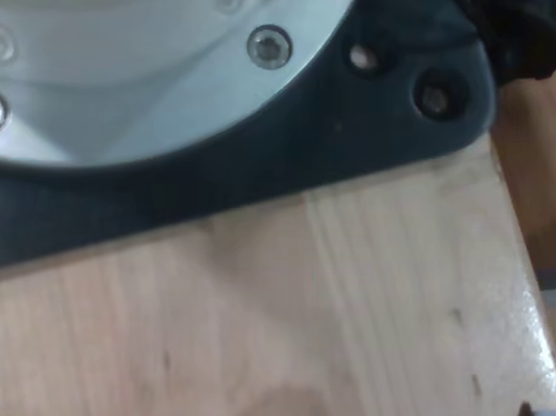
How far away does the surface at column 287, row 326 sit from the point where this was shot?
18.3 centimetres
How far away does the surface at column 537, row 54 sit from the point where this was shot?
19.1 centimetres
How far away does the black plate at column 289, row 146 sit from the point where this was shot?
16.8 centimetres
